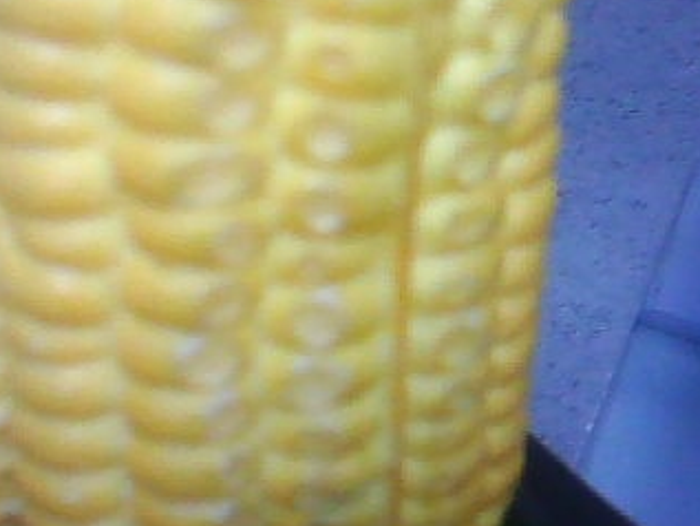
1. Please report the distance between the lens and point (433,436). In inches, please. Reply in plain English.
The camera is separated from point (433,436) by 3.3 in.
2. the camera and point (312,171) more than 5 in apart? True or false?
false
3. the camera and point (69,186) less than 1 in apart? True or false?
false
